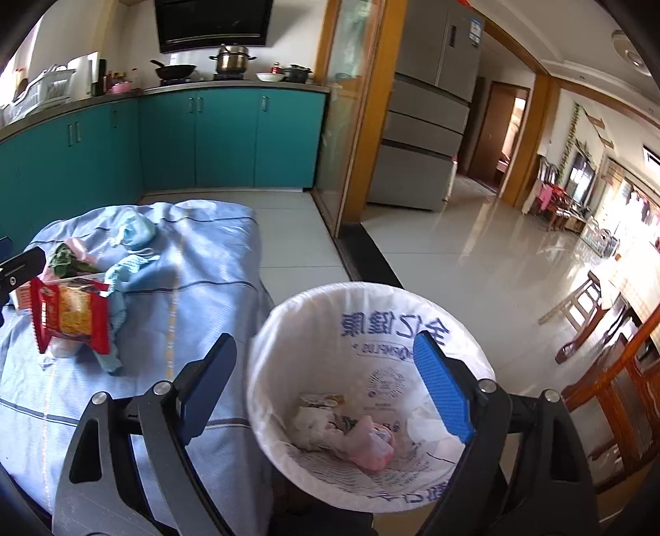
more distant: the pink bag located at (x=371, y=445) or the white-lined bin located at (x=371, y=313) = white-lined bin
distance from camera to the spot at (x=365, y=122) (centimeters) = 107.7
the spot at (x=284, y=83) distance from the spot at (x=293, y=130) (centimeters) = 34.6
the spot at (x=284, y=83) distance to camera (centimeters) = 128.8
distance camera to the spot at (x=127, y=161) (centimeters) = 110.6
